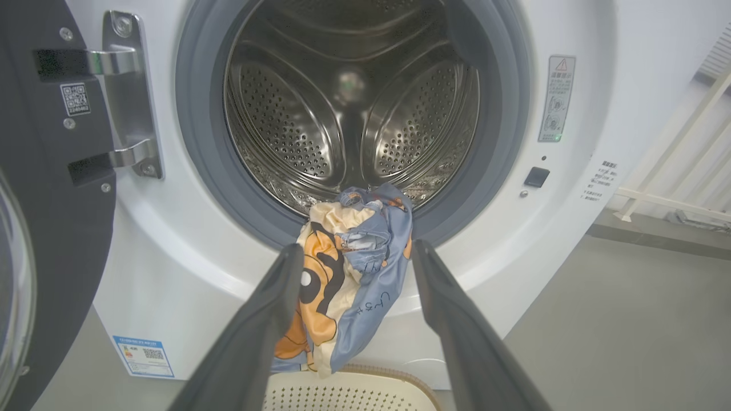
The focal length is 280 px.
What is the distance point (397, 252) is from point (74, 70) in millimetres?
315

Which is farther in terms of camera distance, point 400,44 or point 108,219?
point 400,44

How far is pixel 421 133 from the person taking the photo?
0.650 metres

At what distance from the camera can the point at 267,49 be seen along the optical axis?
53.3cm

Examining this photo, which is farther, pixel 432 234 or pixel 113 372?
pixel 113 372

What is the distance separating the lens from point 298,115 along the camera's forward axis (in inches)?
24.14

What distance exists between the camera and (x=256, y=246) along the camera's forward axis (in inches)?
13.24

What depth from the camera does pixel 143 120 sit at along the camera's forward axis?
0.244 meters

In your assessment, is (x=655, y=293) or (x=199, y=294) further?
(x=655, y=293)

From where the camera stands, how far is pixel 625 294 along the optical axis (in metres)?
0.984

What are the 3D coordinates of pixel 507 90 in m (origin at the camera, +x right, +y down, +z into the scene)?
(0.131, -0.121, 0.257)

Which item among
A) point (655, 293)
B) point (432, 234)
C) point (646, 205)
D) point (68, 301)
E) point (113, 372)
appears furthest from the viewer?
point (646, 205)

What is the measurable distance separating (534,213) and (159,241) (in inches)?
17.09

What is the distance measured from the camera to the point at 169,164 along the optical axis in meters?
0.272

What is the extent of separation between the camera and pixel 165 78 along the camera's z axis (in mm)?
231

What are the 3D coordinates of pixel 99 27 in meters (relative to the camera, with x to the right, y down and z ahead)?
(-0.206, -0.149, 0.200)

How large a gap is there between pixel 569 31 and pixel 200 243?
1.407 feet

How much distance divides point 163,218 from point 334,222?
0.621 ft

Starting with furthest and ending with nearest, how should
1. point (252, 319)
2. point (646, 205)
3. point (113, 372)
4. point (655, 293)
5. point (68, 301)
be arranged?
point (646, 205) > point (655, 293) > point (113, 372) > point (68, 301) > point (252, 319)

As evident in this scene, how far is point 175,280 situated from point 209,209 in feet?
0.349

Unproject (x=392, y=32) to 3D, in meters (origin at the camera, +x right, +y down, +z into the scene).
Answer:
(0.049, -0.351, 0.516)

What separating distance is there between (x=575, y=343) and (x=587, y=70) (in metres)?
0.779

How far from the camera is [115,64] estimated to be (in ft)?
0.652
